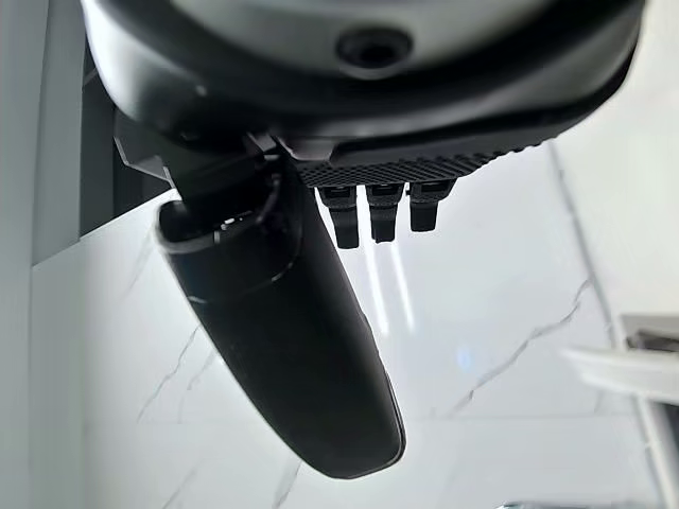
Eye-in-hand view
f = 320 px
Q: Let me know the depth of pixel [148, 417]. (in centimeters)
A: 122
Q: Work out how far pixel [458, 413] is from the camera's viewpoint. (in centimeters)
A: 70
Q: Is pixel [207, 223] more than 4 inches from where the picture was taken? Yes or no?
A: No
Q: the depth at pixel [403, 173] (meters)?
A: 0.08
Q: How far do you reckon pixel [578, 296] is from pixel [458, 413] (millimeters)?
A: 340
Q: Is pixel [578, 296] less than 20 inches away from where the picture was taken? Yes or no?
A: No
